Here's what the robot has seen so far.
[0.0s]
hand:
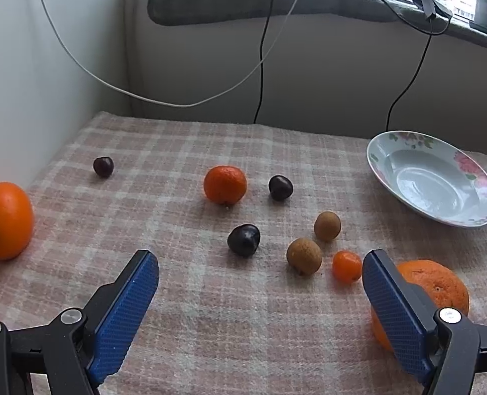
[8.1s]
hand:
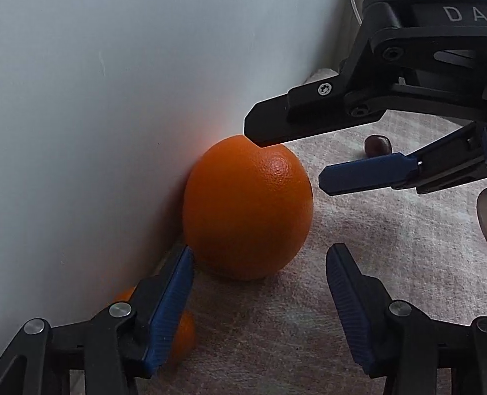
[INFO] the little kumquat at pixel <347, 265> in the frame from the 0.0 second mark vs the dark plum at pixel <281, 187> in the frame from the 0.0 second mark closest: The little kumquat
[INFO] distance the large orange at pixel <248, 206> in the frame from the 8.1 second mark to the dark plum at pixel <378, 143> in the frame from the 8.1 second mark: 14.4 centimetres
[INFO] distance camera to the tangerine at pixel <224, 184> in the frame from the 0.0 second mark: 27.9 centimetres
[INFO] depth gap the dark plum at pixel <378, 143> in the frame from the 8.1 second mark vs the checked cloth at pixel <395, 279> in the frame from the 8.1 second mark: 6.3 centimetres
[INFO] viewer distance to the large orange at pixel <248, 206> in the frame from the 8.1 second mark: 12.5 centimetres
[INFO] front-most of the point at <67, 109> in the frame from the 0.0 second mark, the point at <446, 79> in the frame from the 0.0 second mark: The point at <67, 109> in the frame from the 0.0 second mark
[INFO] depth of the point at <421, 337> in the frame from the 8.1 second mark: 6.2 centimetres
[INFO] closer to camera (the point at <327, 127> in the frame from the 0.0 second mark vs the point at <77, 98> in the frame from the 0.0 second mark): The point at <77, 98> in the frame from the 0.0 second mark
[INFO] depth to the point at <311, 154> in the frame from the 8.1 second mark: 22.3 centimetres
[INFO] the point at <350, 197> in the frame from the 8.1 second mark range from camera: 19.6 centimetres
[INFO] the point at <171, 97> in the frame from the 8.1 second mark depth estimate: 11.3 centimetres
